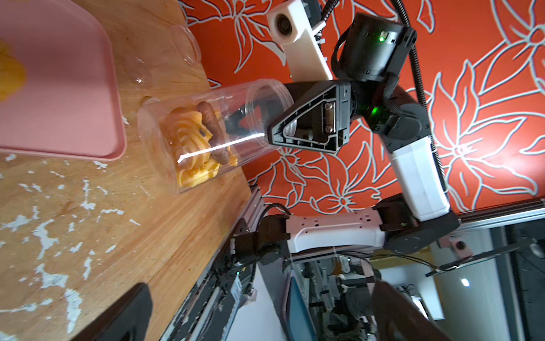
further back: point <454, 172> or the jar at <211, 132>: point <454, 172>
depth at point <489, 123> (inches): 26.5
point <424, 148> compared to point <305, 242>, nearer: point <424, 148>
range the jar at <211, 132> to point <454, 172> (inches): 32.2
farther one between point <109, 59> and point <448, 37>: point <448, 37>
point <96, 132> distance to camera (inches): 11.7
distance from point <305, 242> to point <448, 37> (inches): 25.1
